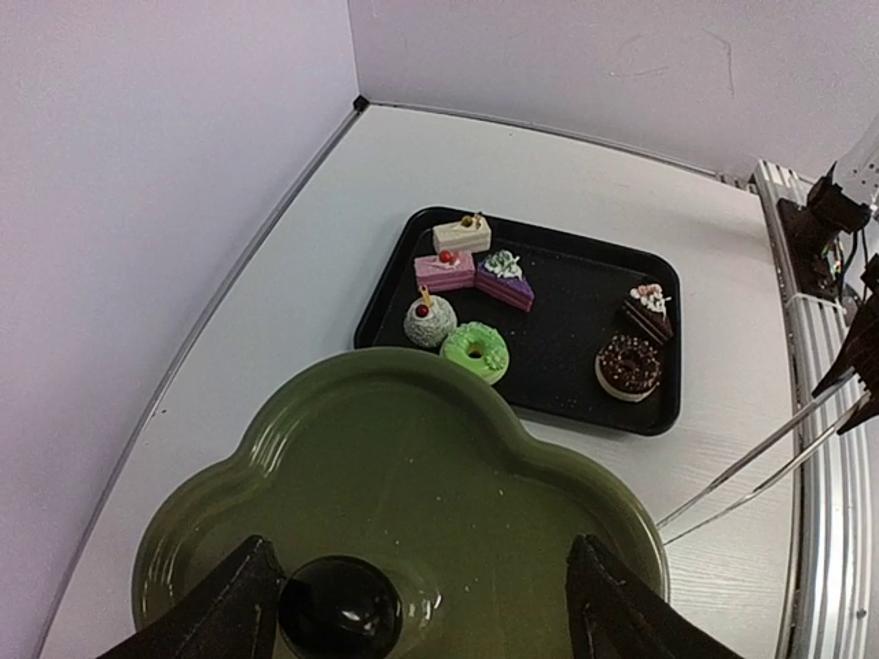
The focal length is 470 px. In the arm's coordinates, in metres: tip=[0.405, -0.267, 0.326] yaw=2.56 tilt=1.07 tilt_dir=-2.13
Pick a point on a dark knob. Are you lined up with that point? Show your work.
Dark knob: at (339, 610)
Spot straight below the gripper: (434, 584)
Gap right in the picture ≈ -0.020 m
Gap up in the picture ≈ -0.012 m
Picture right, in the arm's axes = (cos(yaw), sin(yaw)) = (cos(2.56), sin(2.56)) = (-0.836, 0.549)
Picture up, in the arm's axes = (-sin(yaw), cos(yaw)) = (-0.549, -0.836)
Move = gap right · picture right + gap up · picture up = -0.020 · (-0.836, 0.549) + (-0.012) · (-0.549, -0.836) = (0.023, -0.001) m
New position = tip + move = (0.405, -0.267) + (0.023, -0.001) = (0.428, -0.268) m
Distance to move = √(0.023² + (-0.001)²) = 0.023 m
Lined up (within 0.02 m)? 0.023 ≥ 0.02, so no
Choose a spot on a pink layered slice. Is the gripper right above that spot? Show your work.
Pink layered slice: at (437, 275)
Spot straight below the gripper: (434, 584)
Gap right in the picture ≈ 0.000 m
Gap up in the picture ≈ 0.330 m
Picture right, in the arm's axes = (cos(yaw), sin(yaw)) = (cos(2.56), sin(2.56)) = (-0.836, 0.549)
Picture up, in the arm's axes = (-sin(yaw), cos(yaw)) = (-0.549, -0.836)
Move = gap right · picture right + gap up · picture up = 0.000 · (-0.836, 0.549) + 0.330 · (-0.549, -0.836) = (-0.181, -0.276) m
New position = tip + move = (0.405, -0.267) + (-0.181, -0.276) = (0.224, -0.543) m
Distance to move = √((-0.181)² + (-0.276)²) = 0.330 m
Lined up (within 0.02 m)? 0.330 ≥ 0.02, so no
